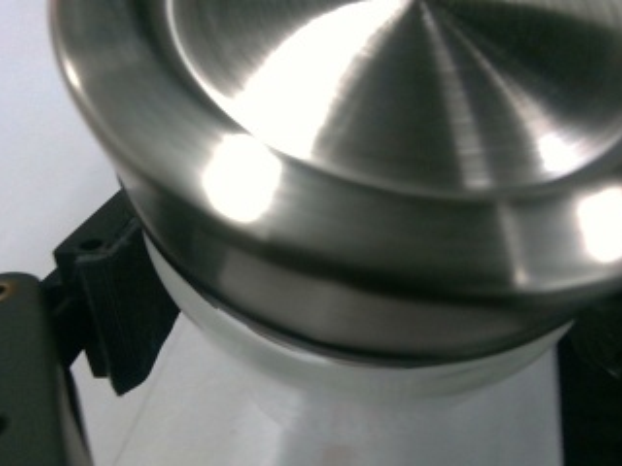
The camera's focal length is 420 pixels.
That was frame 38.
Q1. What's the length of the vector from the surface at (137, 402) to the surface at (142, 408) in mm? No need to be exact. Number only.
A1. 4

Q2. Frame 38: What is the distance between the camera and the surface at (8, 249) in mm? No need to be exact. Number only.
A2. 244

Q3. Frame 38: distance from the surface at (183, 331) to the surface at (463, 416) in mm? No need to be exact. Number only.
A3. 150

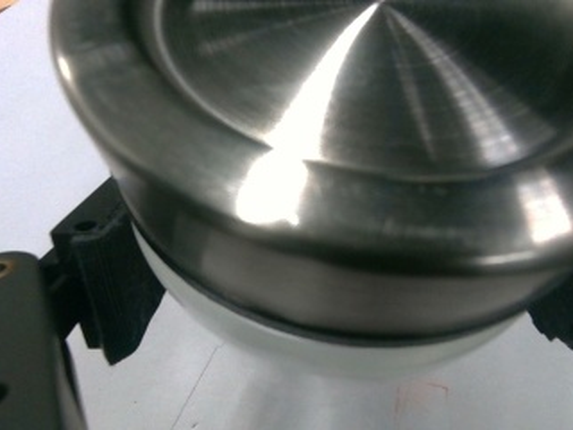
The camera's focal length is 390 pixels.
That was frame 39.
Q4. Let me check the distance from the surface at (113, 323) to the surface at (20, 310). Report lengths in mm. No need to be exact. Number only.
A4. 21

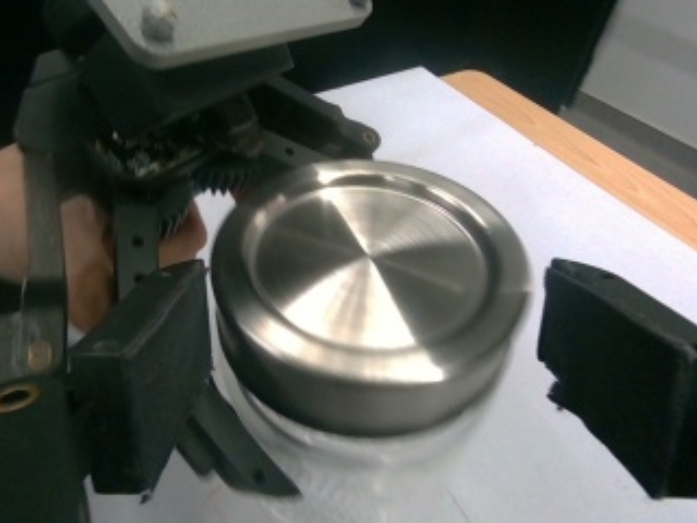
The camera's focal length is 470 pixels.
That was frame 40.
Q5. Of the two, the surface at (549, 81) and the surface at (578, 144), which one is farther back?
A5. surface at (549, 81)

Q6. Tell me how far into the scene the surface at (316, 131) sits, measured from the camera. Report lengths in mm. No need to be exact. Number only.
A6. 167

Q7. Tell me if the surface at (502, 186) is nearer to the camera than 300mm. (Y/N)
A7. N

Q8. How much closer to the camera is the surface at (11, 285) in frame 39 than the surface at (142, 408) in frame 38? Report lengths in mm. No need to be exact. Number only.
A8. 134

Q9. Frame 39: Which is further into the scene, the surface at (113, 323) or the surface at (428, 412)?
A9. surface at (428, 412)

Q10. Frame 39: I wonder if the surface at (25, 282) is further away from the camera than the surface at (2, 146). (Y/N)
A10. N

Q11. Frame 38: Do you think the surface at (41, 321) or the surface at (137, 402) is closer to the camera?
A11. surface at (41, 321)

